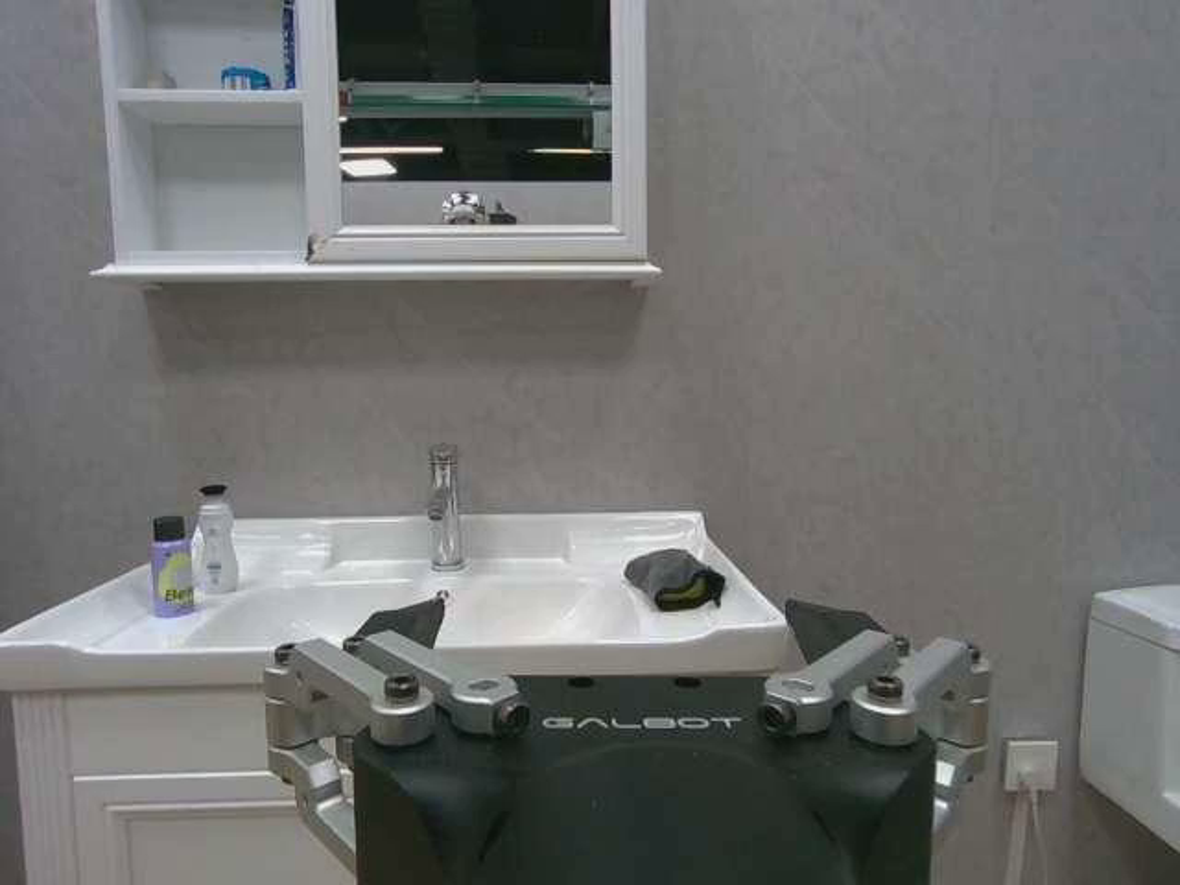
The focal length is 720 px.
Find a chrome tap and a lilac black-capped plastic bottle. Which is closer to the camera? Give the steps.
Chrome tap: pixel (445, 456), depth ≈ 96.8 cm
Lilac black-capped plastic bottle: pixel (174, 600), depth ≈ 81.0 cm
Comparison: 81.0 < 96.8
Closer: lilac black-capped plastic bottle
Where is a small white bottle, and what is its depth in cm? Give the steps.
Position in the image: (214, 561)
Endpoints: (214, 485), (214, 592)
Size in pixels = 592 - 485 = 107 px
Actual size ≈ 13.4 cm
Distance from the camera = focal length · actual size / size in pixels = 720 · 13.4 / 107 = 90.2 cm
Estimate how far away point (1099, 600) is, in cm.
106.6
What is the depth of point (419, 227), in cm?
93.8
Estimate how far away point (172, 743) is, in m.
0.654
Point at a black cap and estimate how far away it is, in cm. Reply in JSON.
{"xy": [166, 526], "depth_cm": 80.7}
